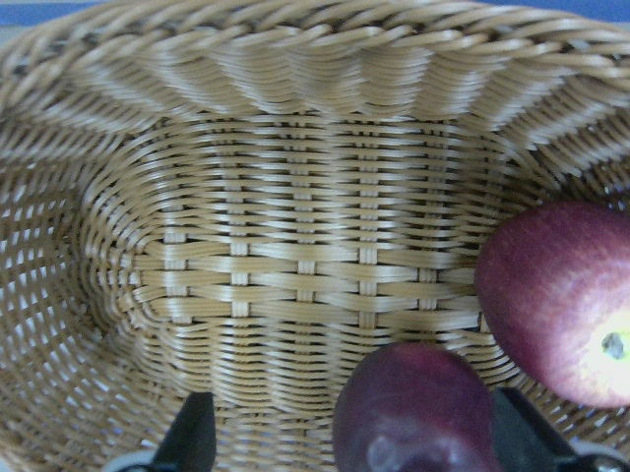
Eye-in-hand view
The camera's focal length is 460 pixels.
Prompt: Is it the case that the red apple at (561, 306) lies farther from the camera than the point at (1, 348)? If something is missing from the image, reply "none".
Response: no

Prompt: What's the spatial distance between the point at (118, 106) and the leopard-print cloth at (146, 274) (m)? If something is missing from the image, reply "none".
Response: none

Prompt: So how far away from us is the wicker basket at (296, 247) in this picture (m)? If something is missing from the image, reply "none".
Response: 0.228m

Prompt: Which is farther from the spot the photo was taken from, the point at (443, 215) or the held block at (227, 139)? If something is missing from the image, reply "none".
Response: none

